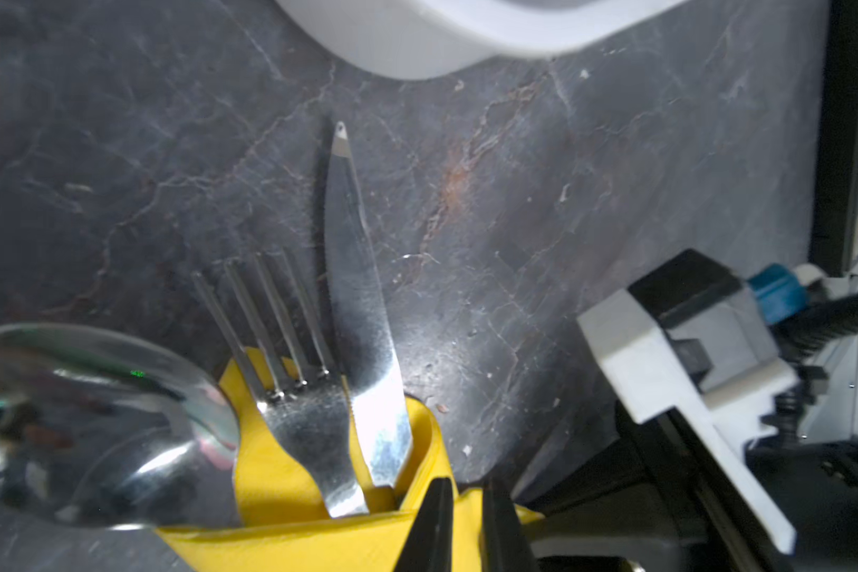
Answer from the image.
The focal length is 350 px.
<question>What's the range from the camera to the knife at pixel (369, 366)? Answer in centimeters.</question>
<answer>12.4 centimeters</answer>
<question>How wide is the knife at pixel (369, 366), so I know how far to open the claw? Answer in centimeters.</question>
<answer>1.7 centimeters</answer>
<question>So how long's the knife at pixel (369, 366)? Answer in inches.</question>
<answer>4.1 inches</answer>
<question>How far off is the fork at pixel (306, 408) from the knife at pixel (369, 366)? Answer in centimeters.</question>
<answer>2.3 centimeters</answer>
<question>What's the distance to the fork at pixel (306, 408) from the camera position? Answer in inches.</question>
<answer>4.6 inches</answer>
